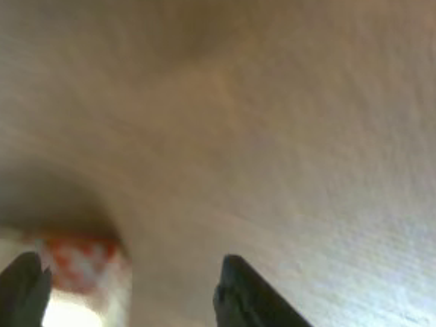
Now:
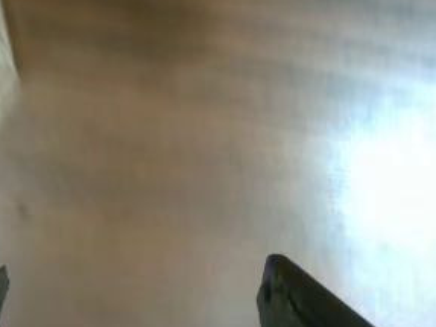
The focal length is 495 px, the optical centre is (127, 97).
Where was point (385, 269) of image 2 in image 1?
out of view
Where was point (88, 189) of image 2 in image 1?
out of view
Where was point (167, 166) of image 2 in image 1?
out of view
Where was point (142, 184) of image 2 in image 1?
out of view
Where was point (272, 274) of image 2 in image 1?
on the gripper
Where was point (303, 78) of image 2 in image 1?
out of view
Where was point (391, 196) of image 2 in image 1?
out of view
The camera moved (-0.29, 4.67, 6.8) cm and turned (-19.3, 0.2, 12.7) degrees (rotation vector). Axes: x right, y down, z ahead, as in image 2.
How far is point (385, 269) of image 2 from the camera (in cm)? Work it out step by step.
Match in image 1: out of view, so can't triangulate
Depth ≈ 14.5 cm
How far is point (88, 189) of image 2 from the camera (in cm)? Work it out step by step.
Match in image 1: out of view, so can't triangulate
Depth ≈ 15.0 cm
